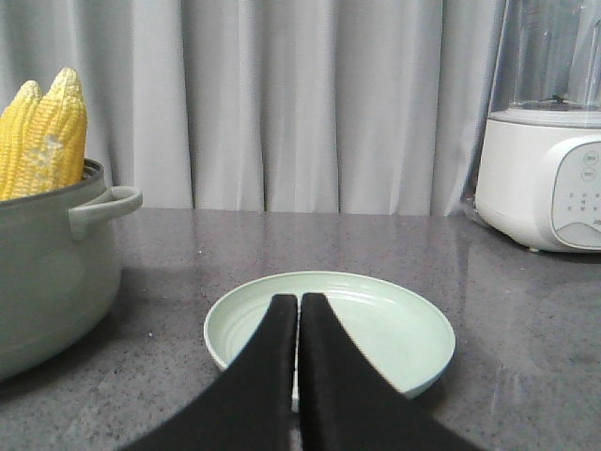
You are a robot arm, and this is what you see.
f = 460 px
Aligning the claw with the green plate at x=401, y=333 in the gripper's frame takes 85 mm right and 163 mm down.
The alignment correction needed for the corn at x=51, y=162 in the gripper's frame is 201 mm left and 28 mm down.
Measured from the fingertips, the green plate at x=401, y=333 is 290 mm away.
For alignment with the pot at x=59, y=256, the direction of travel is left.
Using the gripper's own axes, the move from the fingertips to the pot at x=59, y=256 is 168 mm left, 76 mm down and 197 mm forward.
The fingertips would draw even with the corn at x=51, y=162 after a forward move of 272 mm.
